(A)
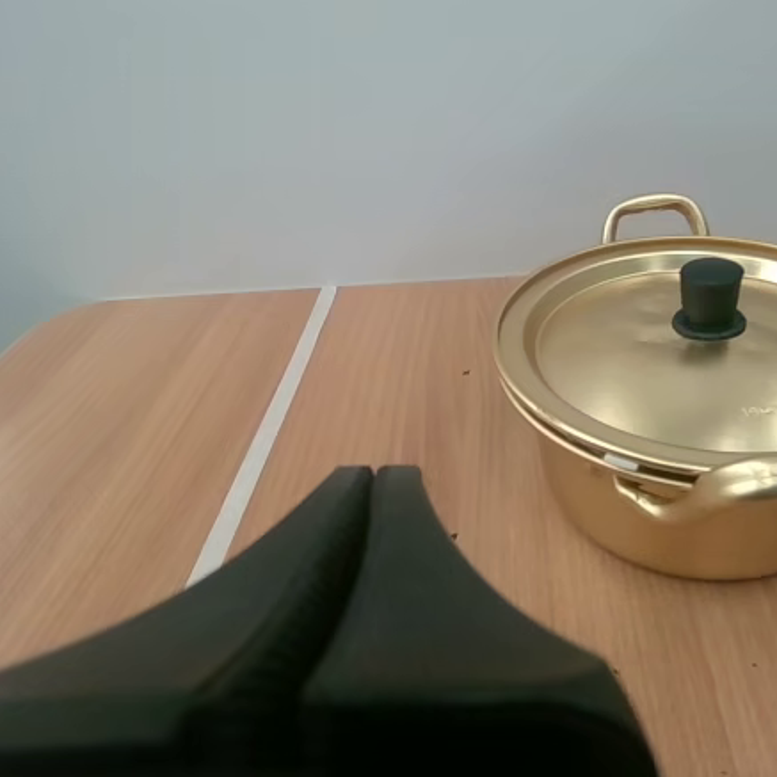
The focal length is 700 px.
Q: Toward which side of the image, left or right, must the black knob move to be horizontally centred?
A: Left.
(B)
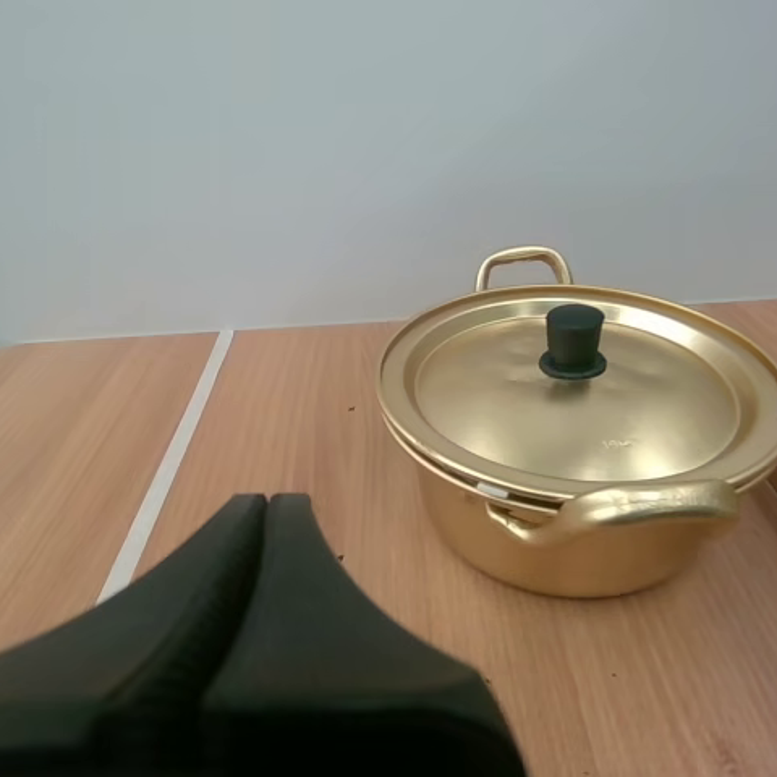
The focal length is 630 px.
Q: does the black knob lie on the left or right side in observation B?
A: Right.
